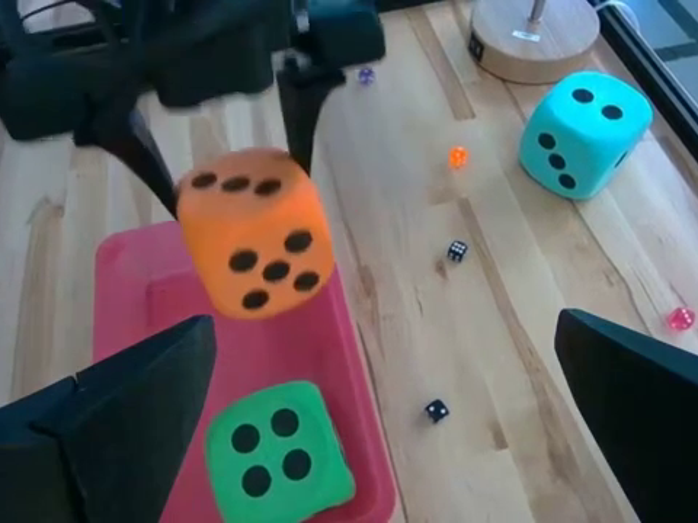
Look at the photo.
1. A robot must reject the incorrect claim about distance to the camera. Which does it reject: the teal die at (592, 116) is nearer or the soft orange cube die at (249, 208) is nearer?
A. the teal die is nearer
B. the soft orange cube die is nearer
A
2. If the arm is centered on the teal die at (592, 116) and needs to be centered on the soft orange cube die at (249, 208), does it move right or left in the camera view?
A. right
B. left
B
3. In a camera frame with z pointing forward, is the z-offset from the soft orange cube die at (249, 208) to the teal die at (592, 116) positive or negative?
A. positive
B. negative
A
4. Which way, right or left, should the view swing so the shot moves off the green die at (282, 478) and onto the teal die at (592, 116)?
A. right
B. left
A
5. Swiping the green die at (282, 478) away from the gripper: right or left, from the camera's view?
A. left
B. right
A
